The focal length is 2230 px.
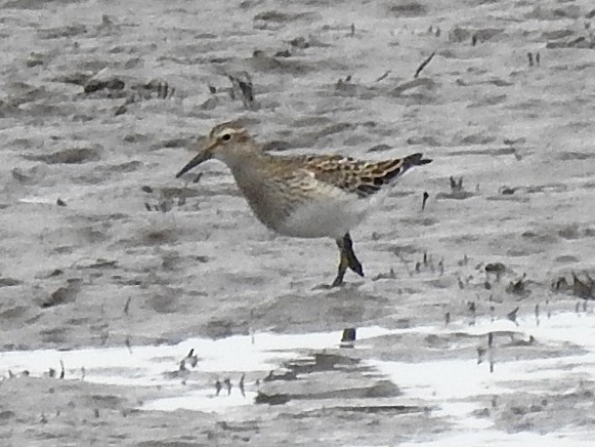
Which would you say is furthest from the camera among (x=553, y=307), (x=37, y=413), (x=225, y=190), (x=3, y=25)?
(x=3, y=25)

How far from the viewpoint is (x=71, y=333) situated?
34.0 ft

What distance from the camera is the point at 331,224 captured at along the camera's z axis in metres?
11.1

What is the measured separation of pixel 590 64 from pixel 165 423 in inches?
269

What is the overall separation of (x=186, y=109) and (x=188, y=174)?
1486 millimetres

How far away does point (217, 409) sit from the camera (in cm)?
891

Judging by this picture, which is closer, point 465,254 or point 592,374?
point 592,374

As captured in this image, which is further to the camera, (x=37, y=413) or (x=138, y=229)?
(x=138, y=229)

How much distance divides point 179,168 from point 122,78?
6.11 feet

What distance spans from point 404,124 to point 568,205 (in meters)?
1.95

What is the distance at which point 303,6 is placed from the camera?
16344 mm

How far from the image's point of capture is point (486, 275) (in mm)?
11032

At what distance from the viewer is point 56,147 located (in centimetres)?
1335

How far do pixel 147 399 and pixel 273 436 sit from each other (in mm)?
751

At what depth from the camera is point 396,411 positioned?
8899 millimetres

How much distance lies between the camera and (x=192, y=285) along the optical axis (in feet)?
36.1

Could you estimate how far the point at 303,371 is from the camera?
9539mm

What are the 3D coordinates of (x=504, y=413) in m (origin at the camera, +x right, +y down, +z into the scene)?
(0.82, 0.75, 8.83)

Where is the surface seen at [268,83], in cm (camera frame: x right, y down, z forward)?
(-19, -92, 1471)

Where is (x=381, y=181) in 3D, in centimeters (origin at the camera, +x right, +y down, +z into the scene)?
(43, -21, 1137)

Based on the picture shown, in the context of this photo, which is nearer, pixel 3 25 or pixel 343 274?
pixel 343 274

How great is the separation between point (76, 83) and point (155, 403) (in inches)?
232

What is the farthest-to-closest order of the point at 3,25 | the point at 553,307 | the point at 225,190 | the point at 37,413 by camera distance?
the point at 3,25 > the point at 225,190 > the point at 553,307 > the point at 37,413
